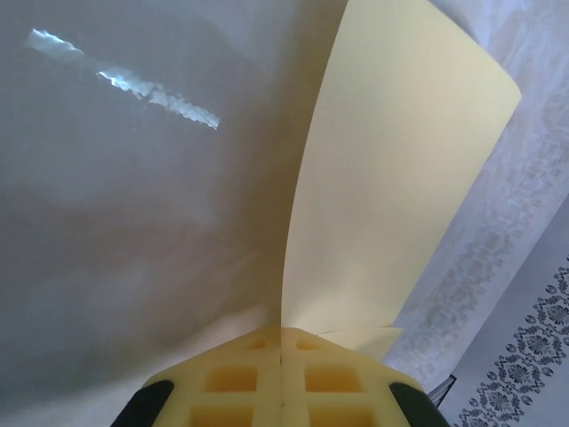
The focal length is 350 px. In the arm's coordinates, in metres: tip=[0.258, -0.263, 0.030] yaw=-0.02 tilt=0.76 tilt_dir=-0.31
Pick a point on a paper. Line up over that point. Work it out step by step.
Paper: pixel (415, 106)
Where the gripper would land: (243, 306)
Offset right in the picture ≈ 0.068 m
Offset up in the picture ≈ 0.044 m
Picture right, in the arm's axes = (cos(yaw), sin(yaw)) = (cos(-0.02), sin(-0.02)) = (1.000, -0.020)
Picture up, in the arm's axes = (-sin(yaw), cos(yaw)) = (0.020, 1.000)
Move = offset right × picture right + offset up × picture up = 0.068 × (1.000, -0.020) + 0.044 × (0.020, 1.000) = (0.069, 0.043) m
Target = tip + move = (0.258, -0.263) + (0.069, 0.043) = (0.327, -0.220) m
Length of the move = √(0.069² + 0.043²) = 0.081 m
Lined up already (within 0.02 m)? 0.081 ≥ 0.02, so no
